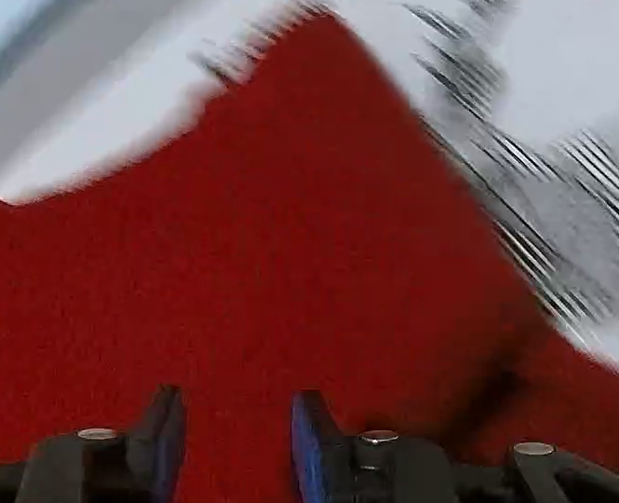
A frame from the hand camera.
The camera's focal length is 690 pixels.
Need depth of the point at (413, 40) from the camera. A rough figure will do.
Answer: Roughly 30 centimetres.
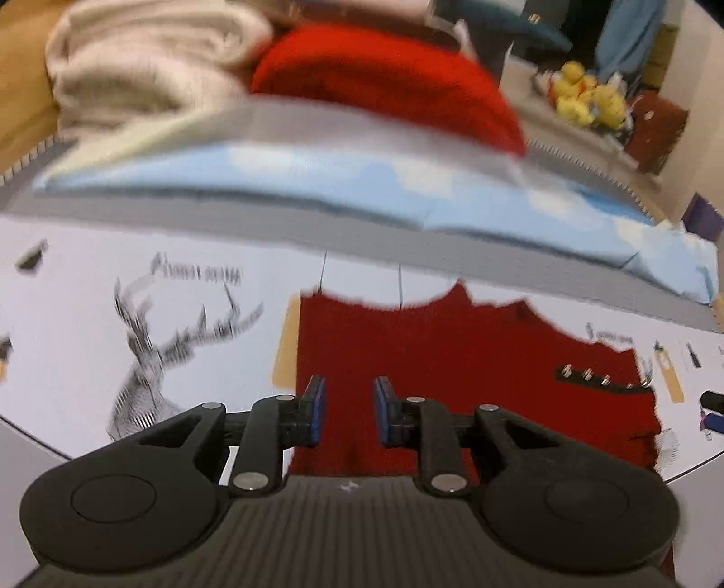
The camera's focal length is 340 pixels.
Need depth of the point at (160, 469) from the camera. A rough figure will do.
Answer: Roughly 6 centimetres.
